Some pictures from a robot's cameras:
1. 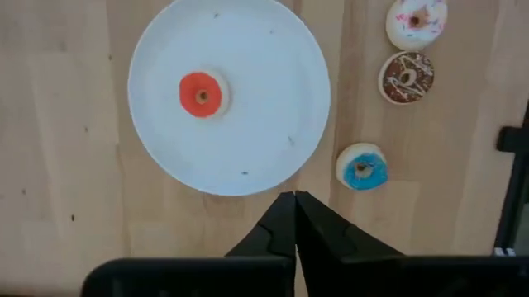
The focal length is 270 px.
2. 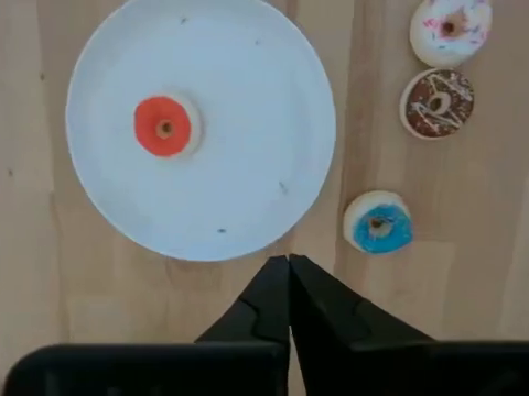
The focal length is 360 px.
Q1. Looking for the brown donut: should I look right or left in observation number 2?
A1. right

